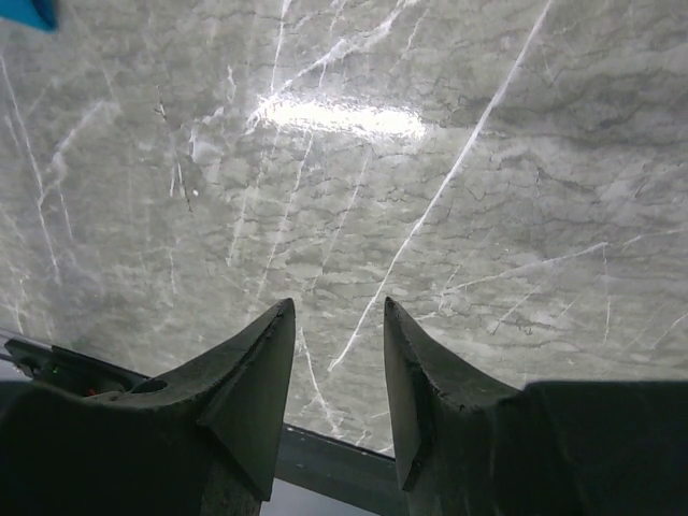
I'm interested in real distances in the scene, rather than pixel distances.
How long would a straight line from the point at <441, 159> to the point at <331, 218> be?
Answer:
~7.7cm
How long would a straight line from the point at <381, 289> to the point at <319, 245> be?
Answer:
~4.9cm
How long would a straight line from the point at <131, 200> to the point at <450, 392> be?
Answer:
~30.8cm
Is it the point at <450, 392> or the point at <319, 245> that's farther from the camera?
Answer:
the point at <319, 245>
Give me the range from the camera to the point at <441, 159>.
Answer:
~21.3cm
